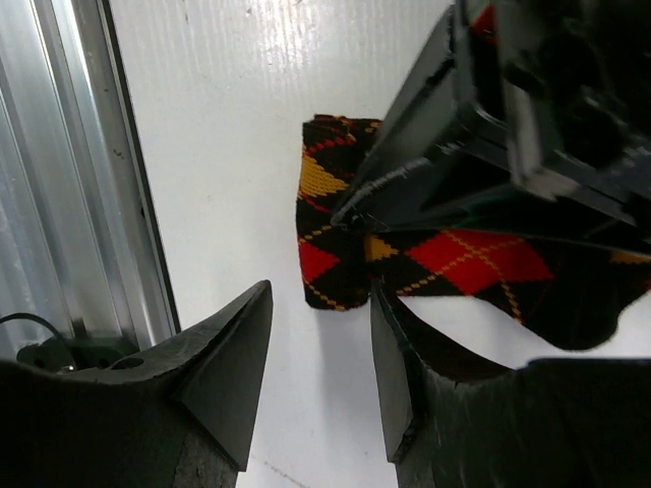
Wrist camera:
Tell me: pixel 249,410 or pixel 623,343, which is nearer the camera? Tell me briefly. Closer: pixel 249,410
Relative to the camera, is pixel 376,433 farther off than pixel 204,141? Return a boolean. True
Which is nearer to us in this shot, pixel 146,394 or pixel 234,138? Answer in a sentence. I'd say pixel 146,394.
I want to know how far pixel 623,343 is from pixel 249,410. Tell me briefly. Around 167 mm, point to point.
